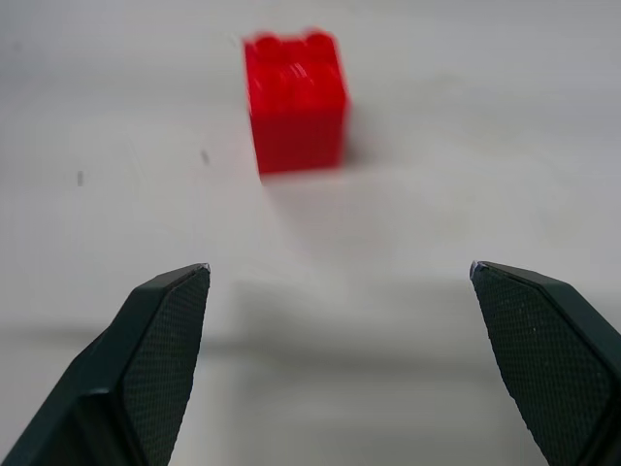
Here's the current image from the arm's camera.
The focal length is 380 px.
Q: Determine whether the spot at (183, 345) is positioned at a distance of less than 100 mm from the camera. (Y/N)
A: Y
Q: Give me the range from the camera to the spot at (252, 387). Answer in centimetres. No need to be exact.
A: Approx. 10 cm
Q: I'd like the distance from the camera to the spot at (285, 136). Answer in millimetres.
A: Approx. 123 mm
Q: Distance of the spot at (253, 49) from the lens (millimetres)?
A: Approx. 120 mm
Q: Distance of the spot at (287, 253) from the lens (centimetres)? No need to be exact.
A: Approx. 13 cm
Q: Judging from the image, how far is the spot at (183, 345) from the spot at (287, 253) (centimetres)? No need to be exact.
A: Approx. 5 cm
